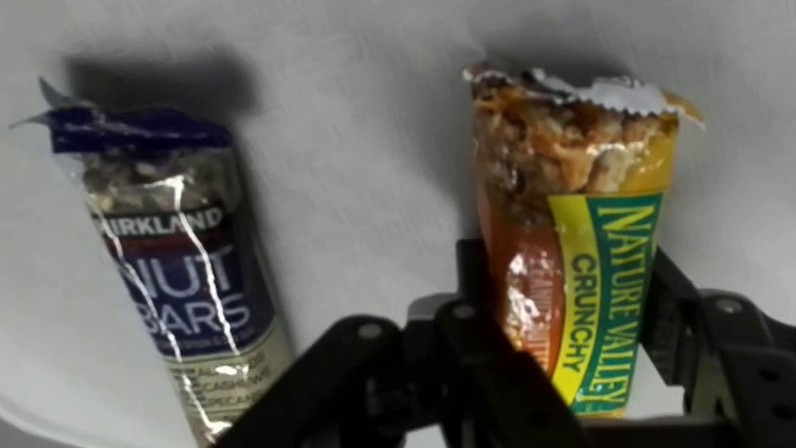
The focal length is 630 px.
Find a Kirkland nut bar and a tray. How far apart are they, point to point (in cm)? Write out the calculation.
Kirkland nut bar: pixel (149, 158), depth ~ 14.5 cm
Tray: pixel (292, 20), depth ~ 14.1 cm
Difference across the image ~ 4.6 cm
Depth difference = 14.5 - 14.1 = 0.4 cm
Total distance = sqrt(difference across the image**2 + depth difference**2) = sqrt(4.6**2 + 0.4**2) = 4.6 cm
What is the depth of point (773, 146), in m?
0.15
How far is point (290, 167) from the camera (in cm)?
16.1
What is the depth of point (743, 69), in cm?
14.5
